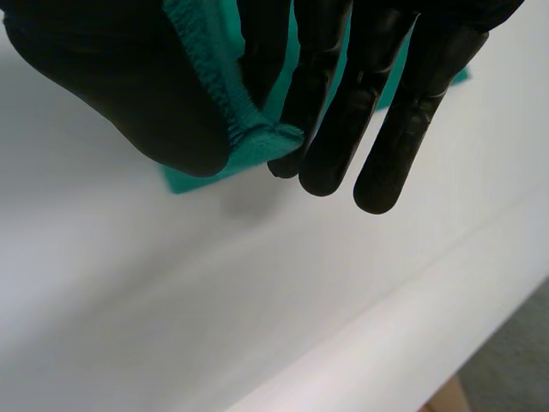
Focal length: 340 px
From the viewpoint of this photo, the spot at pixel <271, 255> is 25.5 cm away.
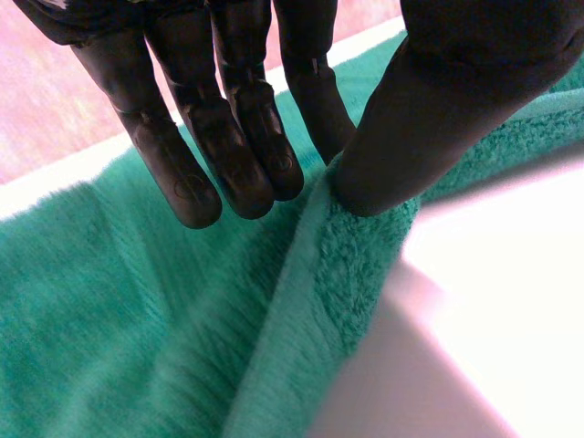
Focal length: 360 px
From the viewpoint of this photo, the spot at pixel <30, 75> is 53.2 cm away.
